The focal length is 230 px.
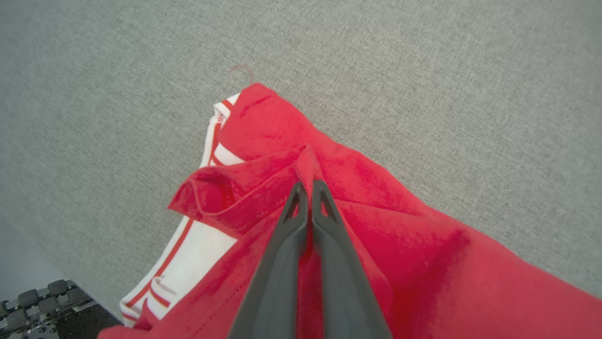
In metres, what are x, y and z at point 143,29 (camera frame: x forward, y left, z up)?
(0.156, 0.109, 0.096)

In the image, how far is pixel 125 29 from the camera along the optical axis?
15.7 cm

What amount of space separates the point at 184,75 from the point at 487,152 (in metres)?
0.196

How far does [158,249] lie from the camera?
0.141 metres

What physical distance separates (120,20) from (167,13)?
0.035m

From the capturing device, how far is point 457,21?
153mm

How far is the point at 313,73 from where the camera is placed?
0.482 feet

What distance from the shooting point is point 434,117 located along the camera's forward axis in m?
0.141

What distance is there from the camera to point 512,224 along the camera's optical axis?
0.131 meters

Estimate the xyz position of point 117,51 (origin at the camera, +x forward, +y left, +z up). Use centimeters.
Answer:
(15.5, 12.6, 8.1)

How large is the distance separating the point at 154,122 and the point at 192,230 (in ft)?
0.241

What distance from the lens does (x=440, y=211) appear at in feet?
0.434

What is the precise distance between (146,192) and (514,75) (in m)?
0.249

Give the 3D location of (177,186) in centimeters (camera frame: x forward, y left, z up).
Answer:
(14.2, 7.5, -1.1)

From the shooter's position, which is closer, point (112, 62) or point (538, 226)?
point (538, 226)

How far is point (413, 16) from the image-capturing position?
0.153 meters

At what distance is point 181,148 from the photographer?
0.144 m

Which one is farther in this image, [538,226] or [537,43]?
[537,43]

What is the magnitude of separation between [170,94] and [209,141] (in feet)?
0.150

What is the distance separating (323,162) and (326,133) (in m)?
0.027
